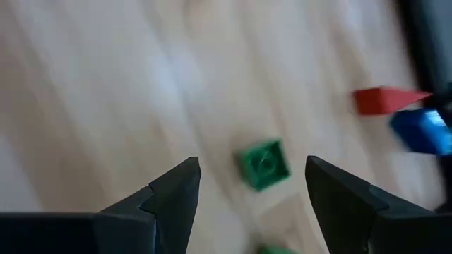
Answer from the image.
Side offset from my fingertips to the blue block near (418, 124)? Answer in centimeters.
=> Right 16.9 centimeters.
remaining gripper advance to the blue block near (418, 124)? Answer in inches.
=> 4.3 inches.
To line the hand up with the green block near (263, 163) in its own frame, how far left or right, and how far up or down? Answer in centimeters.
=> Right 1.5 centimeters and down 3.0 centimeters.
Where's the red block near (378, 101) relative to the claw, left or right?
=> Right.
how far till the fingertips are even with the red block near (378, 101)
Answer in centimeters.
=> 10.7 centimeters.
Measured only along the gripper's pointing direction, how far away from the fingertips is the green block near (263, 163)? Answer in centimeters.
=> 6.0 centimeters.
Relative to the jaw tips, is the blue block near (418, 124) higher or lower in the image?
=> Higher.
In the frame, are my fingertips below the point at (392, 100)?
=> Yes.
